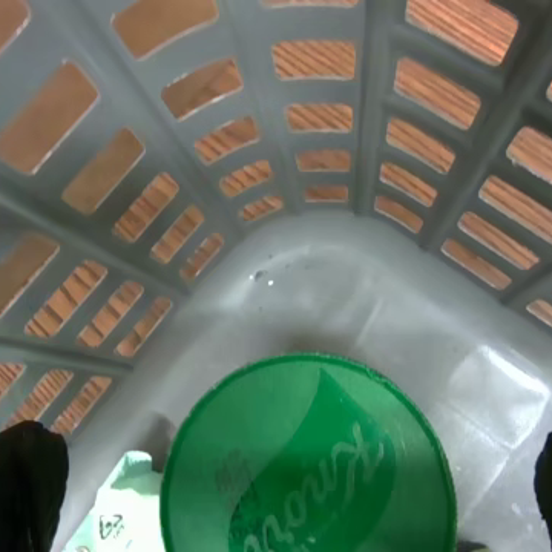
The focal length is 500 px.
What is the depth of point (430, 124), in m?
0.126
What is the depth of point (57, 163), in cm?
11.1
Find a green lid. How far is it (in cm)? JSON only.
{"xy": [308, 468], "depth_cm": 11.2}
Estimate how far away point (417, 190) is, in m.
0.159
